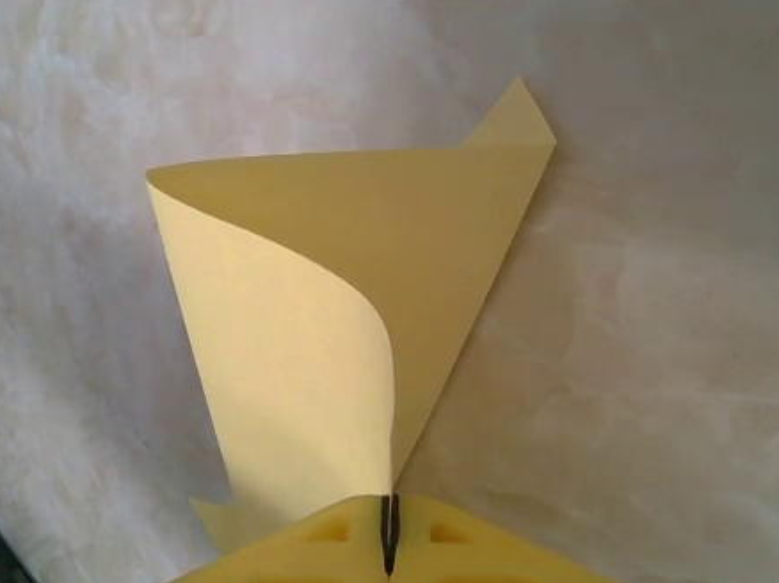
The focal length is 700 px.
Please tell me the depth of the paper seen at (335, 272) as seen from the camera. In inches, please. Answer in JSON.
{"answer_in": 5.0}
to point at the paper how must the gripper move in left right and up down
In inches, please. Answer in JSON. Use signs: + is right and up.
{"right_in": -0.4, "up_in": 0.7}
